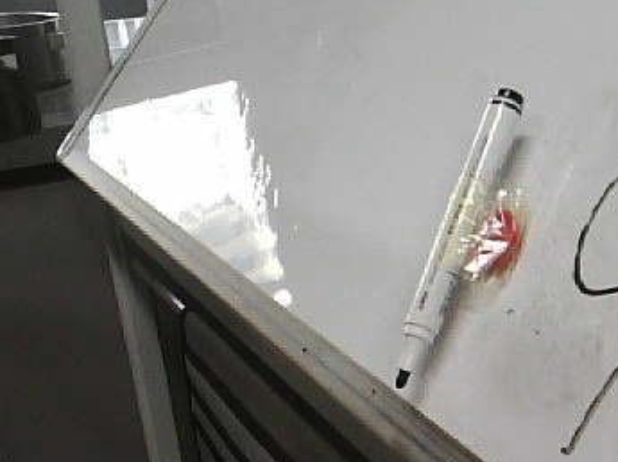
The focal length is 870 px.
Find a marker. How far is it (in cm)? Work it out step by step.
Location: (423, 323)
Edge pixels: (397, 387), (513, 90)
Apparent size = √((513 - 397)² + (387 - 90)²) = 319 px
True size ≈ 13.6 cm
Distance = focal length × true size / apparent size = 870 × 13.6 / 319 = 37.1 cm
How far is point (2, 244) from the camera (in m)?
0.997
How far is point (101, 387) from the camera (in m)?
1.128
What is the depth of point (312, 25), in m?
0.592
